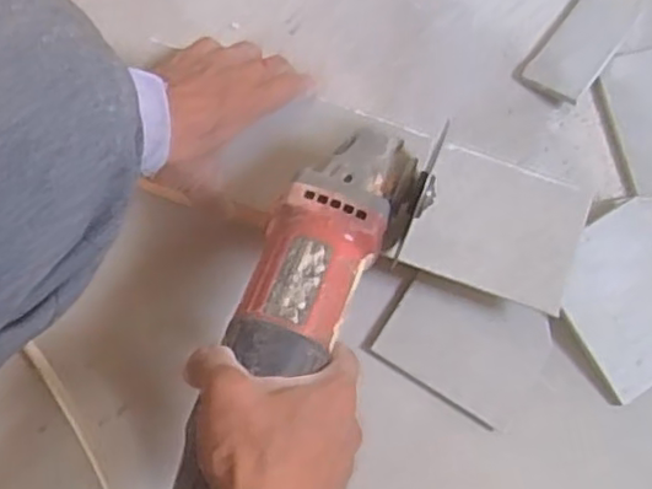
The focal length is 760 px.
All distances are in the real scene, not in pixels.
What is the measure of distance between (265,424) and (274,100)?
23.5cm

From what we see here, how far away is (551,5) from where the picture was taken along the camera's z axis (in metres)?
0.63

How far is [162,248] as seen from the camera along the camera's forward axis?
0.58 meters

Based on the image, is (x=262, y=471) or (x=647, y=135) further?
(x=647, y=135)

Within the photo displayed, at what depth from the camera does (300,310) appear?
0.42 m

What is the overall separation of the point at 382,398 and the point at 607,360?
16.5 centimetres

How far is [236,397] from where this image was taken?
0.37 metres

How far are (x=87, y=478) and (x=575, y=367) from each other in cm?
35.9

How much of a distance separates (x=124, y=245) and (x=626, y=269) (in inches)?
14.71

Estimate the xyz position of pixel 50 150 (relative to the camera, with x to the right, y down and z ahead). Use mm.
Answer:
(-95, -32, 270)

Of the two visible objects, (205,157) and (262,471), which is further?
(205,157)

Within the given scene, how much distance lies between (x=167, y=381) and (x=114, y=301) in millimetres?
71

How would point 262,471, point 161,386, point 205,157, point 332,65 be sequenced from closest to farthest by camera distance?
point 262,471 → point 205,157 → point 161,386 → point 332,65

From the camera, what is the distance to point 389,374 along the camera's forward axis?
559 millimetres

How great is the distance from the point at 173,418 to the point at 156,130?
0.714 ft

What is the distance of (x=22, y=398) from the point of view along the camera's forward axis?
1.833 ft

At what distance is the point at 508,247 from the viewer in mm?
529

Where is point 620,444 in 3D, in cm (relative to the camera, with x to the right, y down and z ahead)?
(21.1, 14.3, 53.7)

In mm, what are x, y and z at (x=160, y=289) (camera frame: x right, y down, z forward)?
(-124, 33, 578)

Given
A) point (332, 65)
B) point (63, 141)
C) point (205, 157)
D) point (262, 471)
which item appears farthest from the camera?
point (332, 65)

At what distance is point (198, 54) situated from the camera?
0.53m

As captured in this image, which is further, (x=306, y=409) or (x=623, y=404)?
(x=623, y=404)

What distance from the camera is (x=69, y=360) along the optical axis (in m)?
0.56
